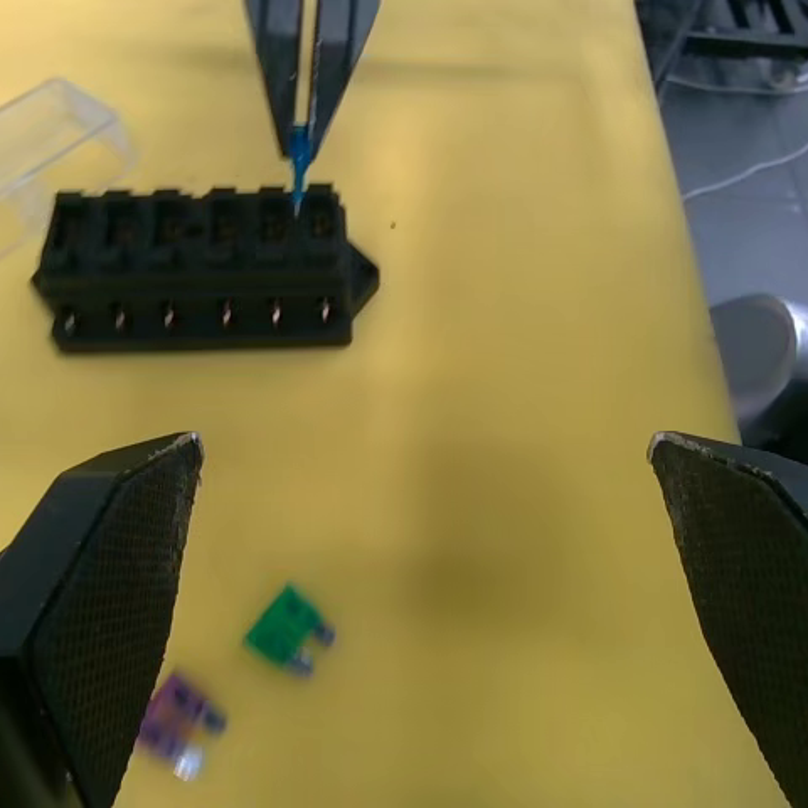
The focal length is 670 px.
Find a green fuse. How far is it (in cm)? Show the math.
Pixel: (280, 635)
Edges: (273, 660), (314, 607)
Apparent size = sqrt((314 - 273)**2 + (660 - 607)**2) = 67 px
Physical size ~ 1.5 cm
Depth = focal length * physical size / apparent size = 670 * 1.5 / 67 = 15.0 cm
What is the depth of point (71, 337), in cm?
19.7
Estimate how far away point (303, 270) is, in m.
0.185
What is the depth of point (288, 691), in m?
0.156
